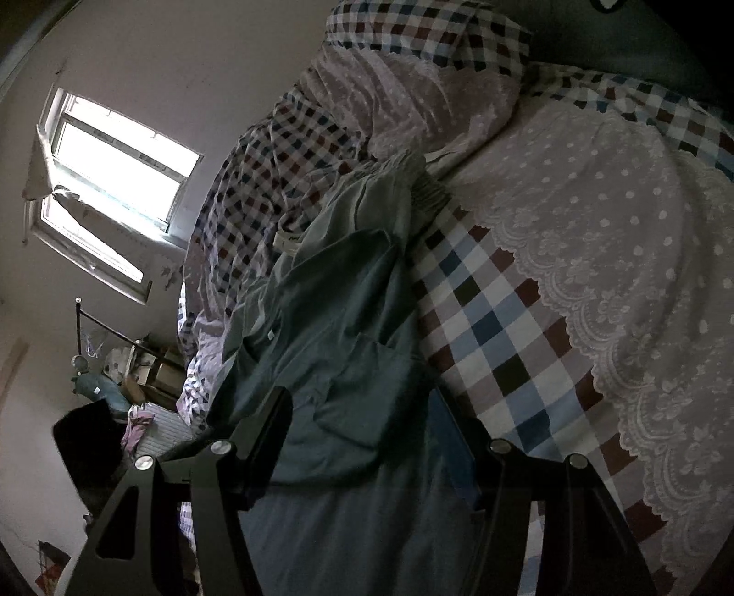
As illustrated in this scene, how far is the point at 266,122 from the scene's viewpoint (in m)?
0.636

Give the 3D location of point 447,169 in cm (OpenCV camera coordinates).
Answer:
(12.3, -21.3, 35.3)

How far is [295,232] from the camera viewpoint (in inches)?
21.48

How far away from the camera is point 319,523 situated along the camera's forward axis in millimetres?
233

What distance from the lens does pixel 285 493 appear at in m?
0.303

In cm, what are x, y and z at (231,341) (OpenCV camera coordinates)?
(-30.4, 5.4, 60.6)

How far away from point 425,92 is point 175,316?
1.586 m

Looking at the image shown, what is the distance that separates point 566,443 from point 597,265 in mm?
127

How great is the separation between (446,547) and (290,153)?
753 mm

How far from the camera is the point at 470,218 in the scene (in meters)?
0.281

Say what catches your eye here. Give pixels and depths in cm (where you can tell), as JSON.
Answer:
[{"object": "bright window", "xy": [115, 184]}, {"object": "heaped checked duvet", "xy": [275, 174], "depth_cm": 62.6}, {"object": "metal rack", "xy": [119, 335], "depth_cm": 116.9}, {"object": "teal garment", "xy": [335, 349], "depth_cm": 34.6}, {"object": "checked sheet", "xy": [486, 330], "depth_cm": 21.4}]

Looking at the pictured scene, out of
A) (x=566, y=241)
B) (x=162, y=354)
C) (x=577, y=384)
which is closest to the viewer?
(x=577, y=384)

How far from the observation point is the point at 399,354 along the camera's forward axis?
0.260 metres

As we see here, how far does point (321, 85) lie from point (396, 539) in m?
0.834

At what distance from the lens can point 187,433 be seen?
126.1 centimetres

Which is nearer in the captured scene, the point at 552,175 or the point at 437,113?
the point at 552,175

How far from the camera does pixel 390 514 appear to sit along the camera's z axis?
18.4 cm
